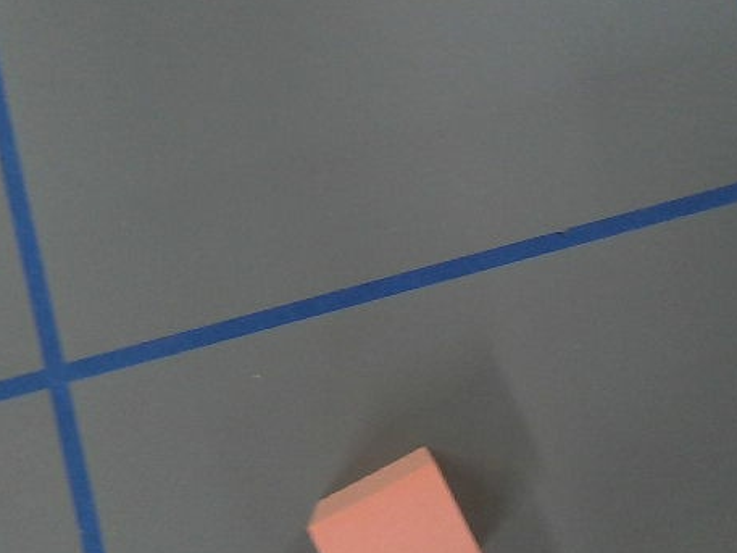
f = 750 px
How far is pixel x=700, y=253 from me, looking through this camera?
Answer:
About 38.2 cm
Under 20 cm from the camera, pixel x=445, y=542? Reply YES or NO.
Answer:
NO
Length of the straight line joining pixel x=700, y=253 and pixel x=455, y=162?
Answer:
About 13.6 cm
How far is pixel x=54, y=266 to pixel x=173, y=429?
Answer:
About 9.8 cm
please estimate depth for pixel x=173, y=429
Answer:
About 36.6 cm
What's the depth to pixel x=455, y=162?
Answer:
About 38.7 cm
